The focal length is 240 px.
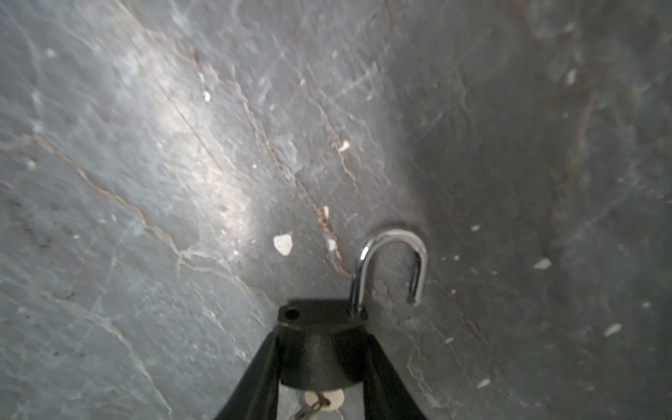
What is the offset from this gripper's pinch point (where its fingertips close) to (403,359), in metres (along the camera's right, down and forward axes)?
(0.036, 0.010, 0.007)

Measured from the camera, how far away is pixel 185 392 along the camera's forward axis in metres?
0.105

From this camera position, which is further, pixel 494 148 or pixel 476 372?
pixel 476 372

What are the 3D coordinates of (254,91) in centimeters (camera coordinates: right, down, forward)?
(-1.9, -3.2, 6.7)

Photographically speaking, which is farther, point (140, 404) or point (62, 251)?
point (140, 404)

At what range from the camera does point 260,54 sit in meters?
0.065

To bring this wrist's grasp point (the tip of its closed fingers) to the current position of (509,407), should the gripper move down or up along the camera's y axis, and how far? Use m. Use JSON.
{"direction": "down", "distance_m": 0.039}

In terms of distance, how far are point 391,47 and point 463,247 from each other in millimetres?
66

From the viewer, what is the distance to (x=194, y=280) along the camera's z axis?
0.087 meters

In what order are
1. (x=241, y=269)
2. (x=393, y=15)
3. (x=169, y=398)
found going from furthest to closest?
(x=169, y=398) → (x=241, y=269) → (x=393, y=15)

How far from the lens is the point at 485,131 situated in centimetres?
7.3

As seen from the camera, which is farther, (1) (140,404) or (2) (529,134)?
(1) (140,404)

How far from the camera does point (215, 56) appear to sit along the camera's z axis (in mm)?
65

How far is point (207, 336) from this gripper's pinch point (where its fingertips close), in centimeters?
4.5

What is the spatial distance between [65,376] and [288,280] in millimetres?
106

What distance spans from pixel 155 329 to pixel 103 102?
78 millimetres

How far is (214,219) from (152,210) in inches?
0.79

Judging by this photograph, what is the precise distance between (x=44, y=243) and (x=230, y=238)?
63mm

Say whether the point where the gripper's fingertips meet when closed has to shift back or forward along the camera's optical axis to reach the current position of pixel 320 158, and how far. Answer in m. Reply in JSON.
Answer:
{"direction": "back", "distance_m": 0.021}

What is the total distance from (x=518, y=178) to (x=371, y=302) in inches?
2.53

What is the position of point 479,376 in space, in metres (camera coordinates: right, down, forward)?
(0.071, 0.070, 0.106)

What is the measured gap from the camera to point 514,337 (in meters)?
0.100

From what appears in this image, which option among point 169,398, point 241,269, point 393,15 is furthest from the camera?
point 169,398

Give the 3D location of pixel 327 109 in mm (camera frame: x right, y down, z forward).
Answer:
(2, -28, 69)

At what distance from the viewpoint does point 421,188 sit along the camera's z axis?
0.255 feet

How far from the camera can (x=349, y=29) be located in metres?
0.063

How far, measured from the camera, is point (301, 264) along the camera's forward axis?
0.085 metres
